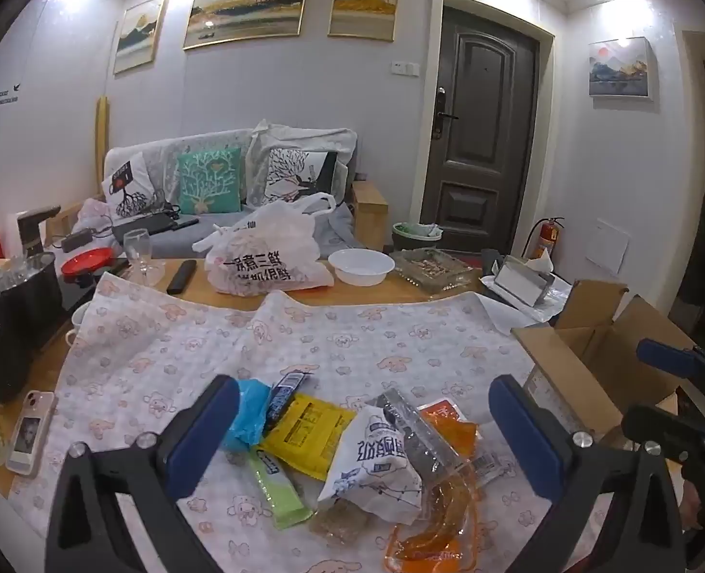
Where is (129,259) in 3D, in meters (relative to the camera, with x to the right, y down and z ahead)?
(-0.440, -0.054, 0.459)

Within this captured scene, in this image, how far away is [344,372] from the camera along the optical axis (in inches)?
15.13

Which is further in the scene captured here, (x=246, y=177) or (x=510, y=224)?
(x=510, y=224)

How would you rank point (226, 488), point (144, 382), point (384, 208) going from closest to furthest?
point (226, 488) → point (144, 382) → point (384, 208)

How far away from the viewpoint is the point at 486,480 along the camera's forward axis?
0.238 meters

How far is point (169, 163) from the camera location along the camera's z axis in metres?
1.457

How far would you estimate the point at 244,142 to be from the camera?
149.9 cm

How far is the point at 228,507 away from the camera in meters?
0.197

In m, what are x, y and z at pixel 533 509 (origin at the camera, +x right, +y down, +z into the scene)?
(0.183, 0.229, 0.195)

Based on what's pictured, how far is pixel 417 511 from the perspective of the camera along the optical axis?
7.67 inches

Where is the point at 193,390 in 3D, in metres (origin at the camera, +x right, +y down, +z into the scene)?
(-0.205, 0.132, 0.323)

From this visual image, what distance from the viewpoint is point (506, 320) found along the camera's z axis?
493 millimetres

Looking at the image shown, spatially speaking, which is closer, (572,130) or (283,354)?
(283,354)

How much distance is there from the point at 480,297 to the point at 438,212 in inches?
68.58

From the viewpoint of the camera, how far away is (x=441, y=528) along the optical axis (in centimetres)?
18.3

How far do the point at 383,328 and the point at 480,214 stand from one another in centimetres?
202.2

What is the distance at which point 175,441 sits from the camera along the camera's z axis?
0.067m

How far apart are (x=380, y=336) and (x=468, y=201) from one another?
6.481 ft

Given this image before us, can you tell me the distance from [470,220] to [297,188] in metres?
1.384

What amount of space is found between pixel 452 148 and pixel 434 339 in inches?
74.66

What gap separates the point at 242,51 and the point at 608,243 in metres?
2.581

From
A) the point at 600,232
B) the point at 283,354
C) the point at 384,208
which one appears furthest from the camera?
the point at 600,232

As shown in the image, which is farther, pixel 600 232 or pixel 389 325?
pixel 600 232
